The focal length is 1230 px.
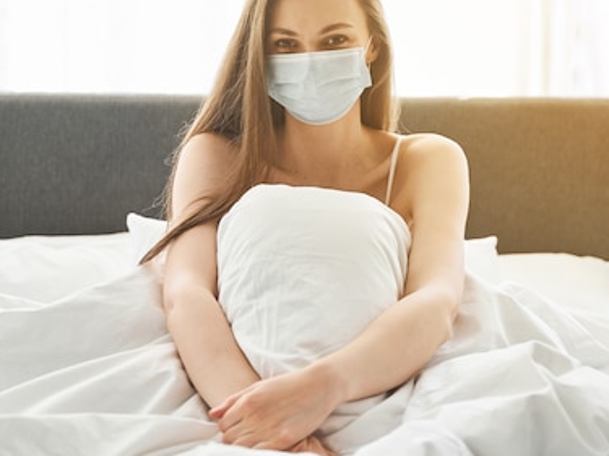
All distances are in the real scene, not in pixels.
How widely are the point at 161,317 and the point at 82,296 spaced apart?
12 cm

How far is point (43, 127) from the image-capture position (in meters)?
2.42

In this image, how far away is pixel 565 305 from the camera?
7.18ft

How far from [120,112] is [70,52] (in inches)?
20.6

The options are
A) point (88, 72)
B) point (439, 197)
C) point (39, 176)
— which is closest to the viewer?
point (439, 197)

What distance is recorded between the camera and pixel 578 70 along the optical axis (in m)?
2.94

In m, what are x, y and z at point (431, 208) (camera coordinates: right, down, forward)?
(0.20, -0.03, 1.91)

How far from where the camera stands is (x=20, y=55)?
2879mm

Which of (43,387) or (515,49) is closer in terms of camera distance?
(43,387)

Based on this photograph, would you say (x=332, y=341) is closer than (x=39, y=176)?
Yes

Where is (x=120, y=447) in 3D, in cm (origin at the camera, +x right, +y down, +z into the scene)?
(-20, 23, 131)

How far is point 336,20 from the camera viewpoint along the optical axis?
2.00 m

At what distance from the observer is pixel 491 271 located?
215 cm

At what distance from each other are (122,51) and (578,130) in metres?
1.10

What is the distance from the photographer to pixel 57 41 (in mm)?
2890

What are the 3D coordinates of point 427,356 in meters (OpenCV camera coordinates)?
(0.16, 0.17, 1.60)

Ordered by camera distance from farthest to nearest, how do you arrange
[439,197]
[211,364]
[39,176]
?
[39,176], [439,197], [211,364]

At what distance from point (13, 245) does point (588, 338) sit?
105cm

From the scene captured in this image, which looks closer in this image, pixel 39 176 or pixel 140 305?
pixel 140 305

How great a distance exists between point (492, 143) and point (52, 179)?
0.88m

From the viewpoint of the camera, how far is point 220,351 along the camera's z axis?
1618 mm

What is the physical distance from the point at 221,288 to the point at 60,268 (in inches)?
21.1

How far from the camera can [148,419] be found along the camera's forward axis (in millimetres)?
1361
